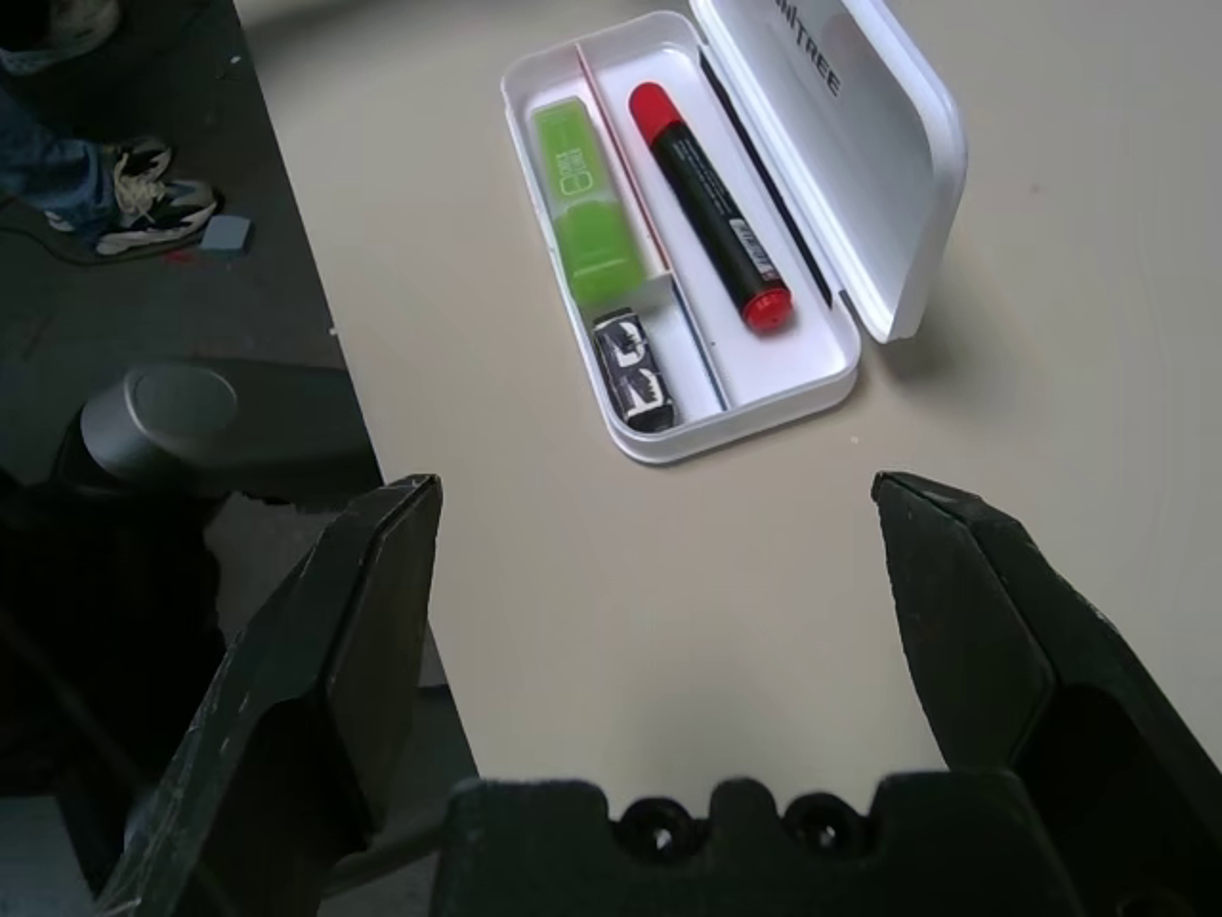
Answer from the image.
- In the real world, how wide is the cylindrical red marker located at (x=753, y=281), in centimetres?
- 1.7 cm
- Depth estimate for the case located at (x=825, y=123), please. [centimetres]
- 23.6 cm
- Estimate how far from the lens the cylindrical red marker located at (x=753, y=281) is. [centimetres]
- 25.5 cm
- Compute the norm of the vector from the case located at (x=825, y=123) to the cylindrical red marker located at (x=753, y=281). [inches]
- 2.1 in
